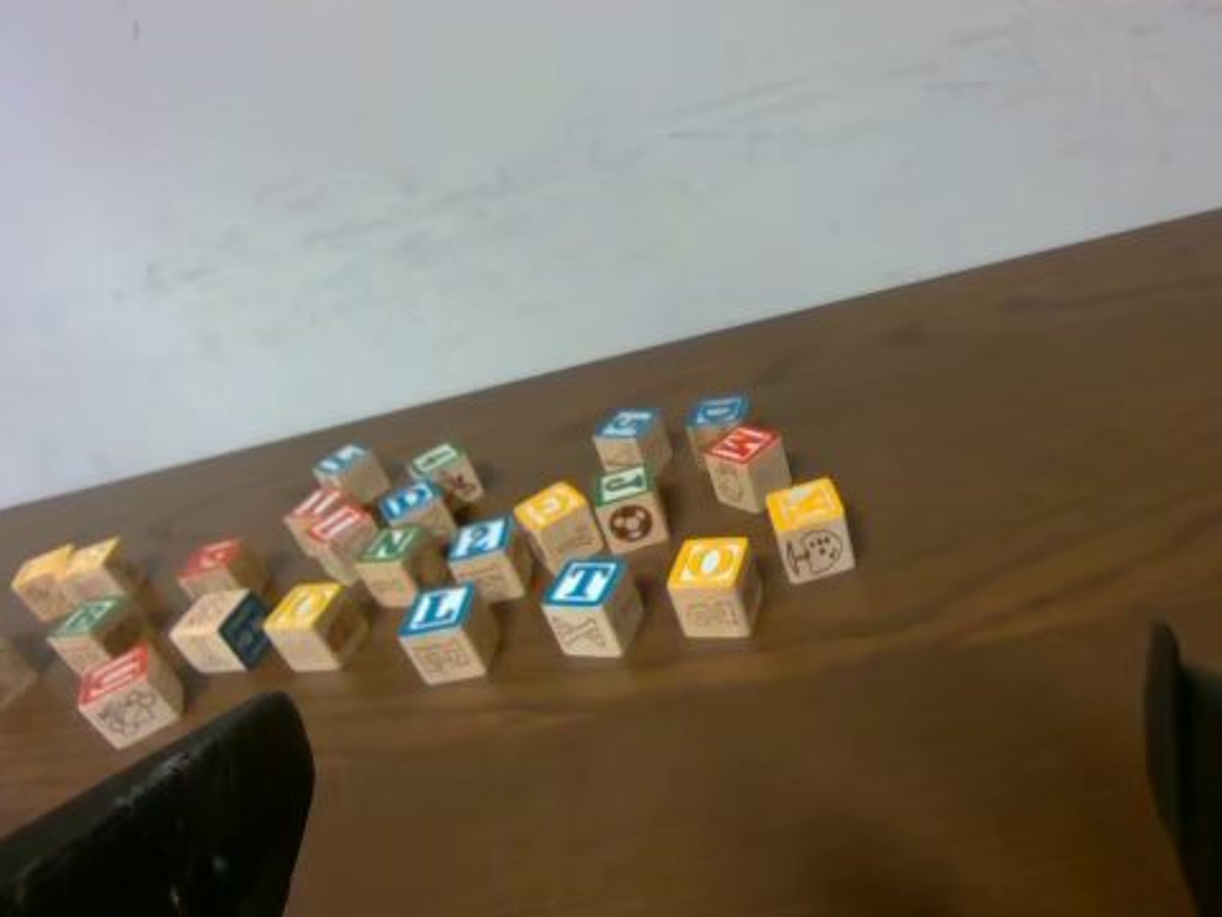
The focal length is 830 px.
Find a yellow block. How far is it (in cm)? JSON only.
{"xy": [709, 564], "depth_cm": 34.3}
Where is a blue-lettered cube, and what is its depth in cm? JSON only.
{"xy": [449, 632], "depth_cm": 35.3}
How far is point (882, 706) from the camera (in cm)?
29.8
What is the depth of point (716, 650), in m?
0.34
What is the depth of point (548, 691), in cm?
34.8
